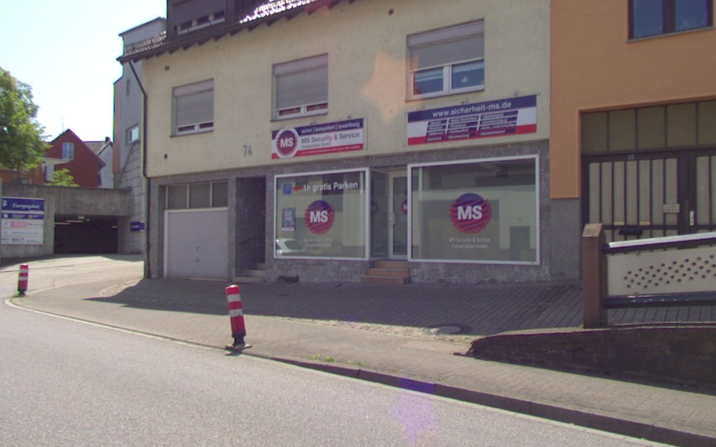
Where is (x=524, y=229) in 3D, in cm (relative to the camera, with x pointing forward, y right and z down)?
(1211, 340, 11)

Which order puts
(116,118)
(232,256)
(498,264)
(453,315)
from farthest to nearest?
(116,118)
(232,256)
(498,264)
(453,315)

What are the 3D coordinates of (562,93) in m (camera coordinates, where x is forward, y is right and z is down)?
(11.59, 3.97, -2.46)

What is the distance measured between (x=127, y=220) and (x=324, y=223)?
21545mm

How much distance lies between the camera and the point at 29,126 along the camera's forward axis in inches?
1269

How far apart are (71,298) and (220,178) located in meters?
5.28

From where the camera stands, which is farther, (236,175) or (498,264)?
(236,175)

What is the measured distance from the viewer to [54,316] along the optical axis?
12730 mm

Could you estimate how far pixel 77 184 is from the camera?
69538 mm

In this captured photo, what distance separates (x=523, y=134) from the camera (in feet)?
39.4

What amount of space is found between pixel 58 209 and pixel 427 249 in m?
24.5

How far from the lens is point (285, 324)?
34.9ft

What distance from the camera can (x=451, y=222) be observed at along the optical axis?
42.4 feet

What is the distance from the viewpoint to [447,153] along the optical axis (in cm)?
1296

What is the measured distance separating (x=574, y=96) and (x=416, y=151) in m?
3.47

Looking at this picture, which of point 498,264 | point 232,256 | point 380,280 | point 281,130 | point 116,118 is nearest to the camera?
point 498,264

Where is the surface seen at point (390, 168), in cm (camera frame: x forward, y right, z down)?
(1377, 76, -126)

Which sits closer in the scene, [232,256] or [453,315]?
[453,315]

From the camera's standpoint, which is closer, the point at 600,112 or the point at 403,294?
the point at 600,112

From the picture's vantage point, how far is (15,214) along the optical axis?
2913cm

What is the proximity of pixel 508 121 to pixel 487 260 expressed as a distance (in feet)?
9.34

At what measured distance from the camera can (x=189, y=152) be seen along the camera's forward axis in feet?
57.0

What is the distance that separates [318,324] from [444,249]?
389 centimetres
